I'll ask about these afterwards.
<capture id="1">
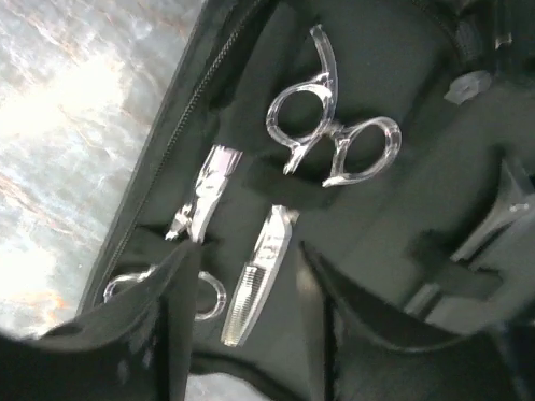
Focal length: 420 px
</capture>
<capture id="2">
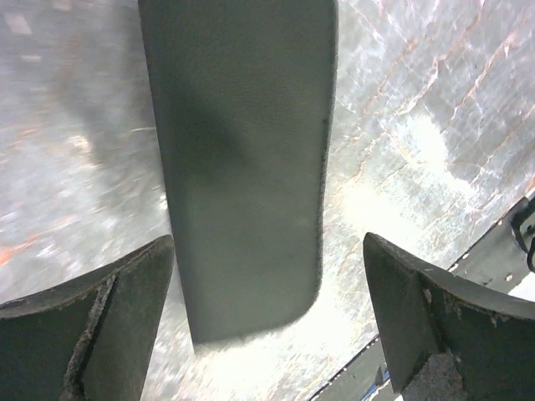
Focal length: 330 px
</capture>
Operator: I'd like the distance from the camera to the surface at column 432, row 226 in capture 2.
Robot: 11.3in
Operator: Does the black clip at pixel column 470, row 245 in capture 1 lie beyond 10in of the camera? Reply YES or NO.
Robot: NO
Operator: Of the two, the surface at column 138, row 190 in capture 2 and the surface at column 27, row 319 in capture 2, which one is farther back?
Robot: The surface at column 138, row 190 in capture 2
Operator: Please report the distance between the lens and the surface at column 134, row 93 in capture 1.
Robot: 5.9in
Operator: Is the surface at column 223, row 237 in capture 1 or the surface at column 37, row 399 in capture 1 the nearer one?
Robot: The surface at column 37, row 399 in capture 1
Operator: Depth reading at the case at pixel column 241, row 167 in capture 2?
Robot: 7.7in
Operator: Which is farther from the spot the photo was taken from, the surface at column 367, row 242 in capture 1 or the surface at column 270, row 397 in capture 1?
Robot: The surface at column 270, row 397 in capture 1
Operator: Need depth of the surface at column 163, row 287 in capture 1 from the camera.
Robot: 4.1in
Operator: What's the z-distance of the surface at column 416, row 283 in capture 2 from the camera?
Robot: 3.8in
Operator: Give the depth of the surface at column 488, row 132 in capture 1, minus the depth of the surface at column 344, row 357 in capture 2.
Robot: -5.8in
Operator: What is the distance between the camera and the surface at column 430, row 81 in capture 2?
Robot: 8.8in
